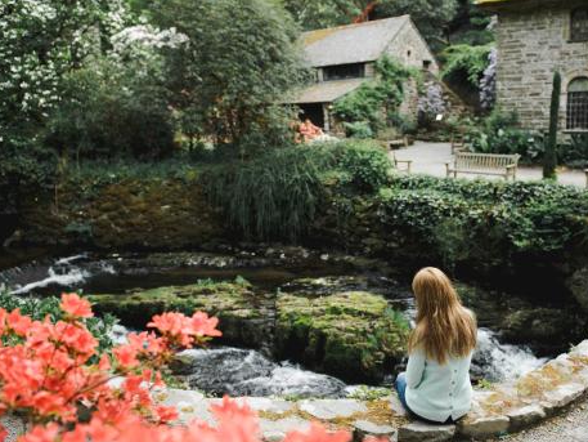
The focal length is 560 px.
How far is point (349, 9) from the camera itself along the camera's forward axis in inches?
1470

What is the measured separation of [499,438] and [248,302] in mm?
5689

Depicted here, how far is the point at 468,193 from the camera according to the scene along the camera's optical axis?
12.1 metres

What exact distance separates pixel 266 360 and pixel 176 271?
5269mm

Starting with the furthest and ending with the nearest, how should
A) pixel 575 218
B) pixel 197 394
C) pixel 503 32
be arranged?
pixel 503 32, pixel 575 218, pixel 197 394

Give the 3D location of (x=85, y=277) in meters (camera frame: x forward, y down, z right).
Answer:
(12.40, 1.24, -4.53)

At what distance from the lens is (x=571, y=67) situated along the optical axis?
1776 centimetres

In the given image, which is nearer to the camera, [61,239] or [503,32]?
[61,239]

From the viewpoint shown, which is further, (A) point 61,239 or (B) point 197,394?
(A) point 61,239

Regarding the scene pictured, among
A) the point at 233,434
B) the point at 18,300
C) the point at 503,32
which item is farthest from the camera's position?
the point at 503,32

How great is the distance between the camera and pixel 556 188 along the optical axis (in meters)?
11.1

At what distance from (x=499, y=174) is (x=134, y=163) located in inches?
380

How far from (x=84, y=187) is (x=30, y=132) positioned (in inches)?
77.2

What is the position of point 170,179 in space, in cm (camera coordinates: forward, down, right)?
(1473, -106, -319)

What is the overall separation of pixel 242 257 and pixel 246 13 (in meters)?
6.22

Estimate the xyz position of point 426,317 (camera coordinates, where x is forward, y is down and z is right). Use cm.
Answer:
(404, 71, 97)

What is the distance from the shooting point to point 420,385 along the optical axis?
4201 mm

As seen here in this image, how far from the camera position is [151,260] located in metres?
13.3

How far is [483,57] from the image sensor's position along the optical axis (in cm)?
2672

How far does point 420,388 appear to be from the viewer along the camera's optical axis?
165 inches

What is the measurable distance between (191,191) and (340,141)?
4.18 metres

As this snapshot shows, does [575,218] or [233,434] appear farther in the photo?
[575,218]

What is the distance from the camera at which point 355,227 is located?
1317 centimetres
